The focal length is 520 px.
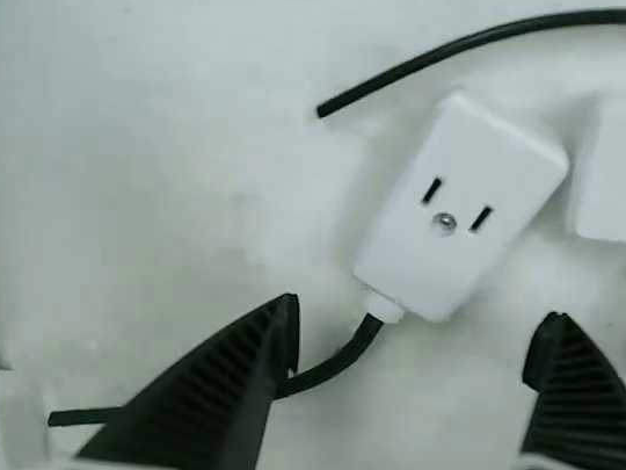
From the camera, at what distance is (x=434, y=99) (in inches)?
5.44

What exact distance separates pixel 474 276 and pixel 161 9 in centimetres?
11.5

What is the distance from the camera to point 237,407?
0.314 feet

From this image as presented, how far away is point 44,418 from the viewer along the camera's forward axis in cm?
21.3

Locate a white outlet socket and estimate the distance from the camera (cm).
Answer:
(460,207), 12.7 cm

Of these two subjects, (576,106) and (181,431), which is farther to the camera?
(576,106)

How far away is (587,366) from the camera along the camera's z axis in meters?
0.101

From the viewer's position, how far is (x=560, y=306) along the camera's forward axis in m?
0.141

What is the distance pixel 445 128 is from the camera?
12.2cm

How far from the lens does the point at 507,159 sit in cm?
12.0

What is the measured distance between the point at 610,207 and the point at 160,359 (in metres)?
0.149

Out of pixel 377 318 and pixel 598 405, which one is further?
pixel 377 318

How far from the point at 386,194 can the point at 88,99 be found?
99mm

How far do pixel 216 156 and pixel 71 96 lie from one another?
52mm

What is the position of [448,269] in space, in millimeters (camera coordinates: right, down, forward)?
(35, 9, 134)

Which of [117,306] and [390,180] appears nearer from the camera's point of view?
[390,180]

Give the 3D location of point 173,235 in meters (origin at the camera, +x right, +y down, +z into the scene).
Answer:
(-0.046, 0.000, 0.173)

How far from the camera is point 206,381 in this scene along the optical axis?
0.333 ft
